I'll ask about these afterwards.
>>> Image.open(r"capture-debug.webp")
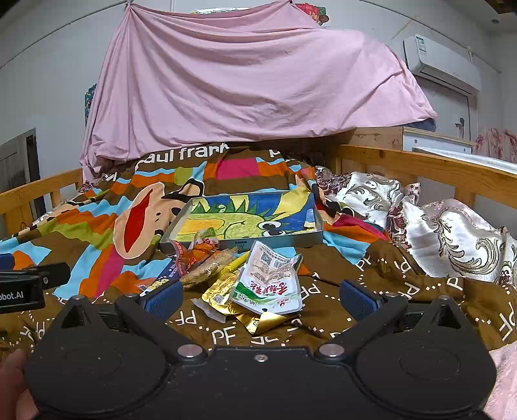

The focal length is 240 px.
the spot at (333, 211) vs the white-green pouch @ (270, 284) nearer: The white-green pouch @ (270, 284).
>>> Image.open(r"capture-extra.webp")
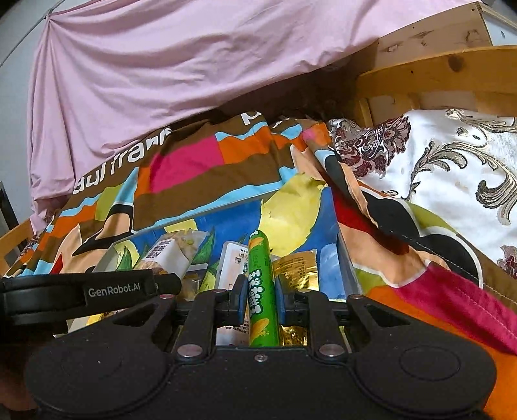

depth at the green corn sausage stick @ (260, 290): 4.9 inches.
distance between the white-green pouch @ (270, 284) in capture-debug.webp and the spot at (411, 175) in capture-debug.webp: 17.4 inches.
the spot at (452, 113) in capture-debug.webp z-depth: 50.4 inches.
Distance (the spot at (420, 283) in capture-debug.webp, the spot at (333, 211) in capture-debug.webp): 12.7 inches.
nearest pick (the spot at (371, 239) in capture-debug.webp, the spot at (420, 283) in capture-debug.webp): The spot at (420, 283) in capture-debug.webp.
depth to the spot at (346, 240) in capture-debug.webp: 16.9 inches.
